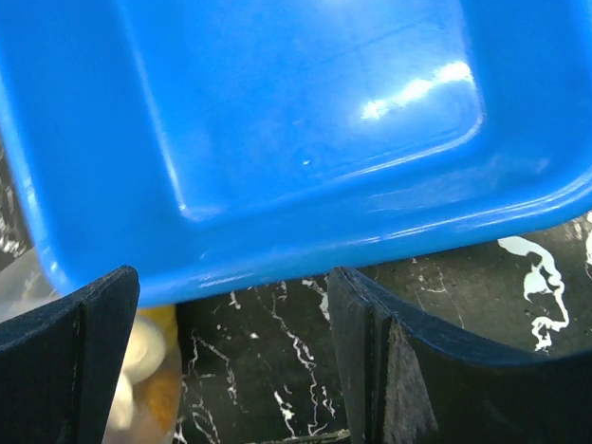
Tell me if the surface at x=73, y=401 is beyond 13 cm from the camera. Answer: Nope
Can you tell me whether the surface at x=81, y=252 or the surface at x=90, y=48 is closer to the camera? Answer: The surface at x=81, y=252
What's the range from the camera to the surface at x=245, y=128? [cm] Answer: 32.1 cm
